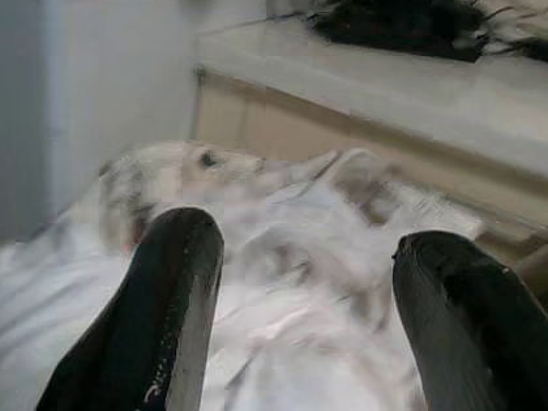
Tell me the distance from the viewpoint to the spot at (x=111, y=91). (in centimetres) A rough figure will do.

Around 49 centimetres.

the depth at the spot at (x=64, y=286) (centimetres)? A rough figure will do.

The camera is 31 centimetres from the spot at (x=64, y=286).

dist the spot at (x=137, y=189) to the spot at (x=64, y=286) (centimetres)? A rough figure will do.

My estimate is 17 centimetres.

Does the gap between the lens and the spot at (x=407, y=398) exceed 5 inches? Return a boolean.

true

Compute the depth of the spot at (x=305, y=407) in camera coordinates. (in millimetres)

It's roughly 271 millimetres from the lens.

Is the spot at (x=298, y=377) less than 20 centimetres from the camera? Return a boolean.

false

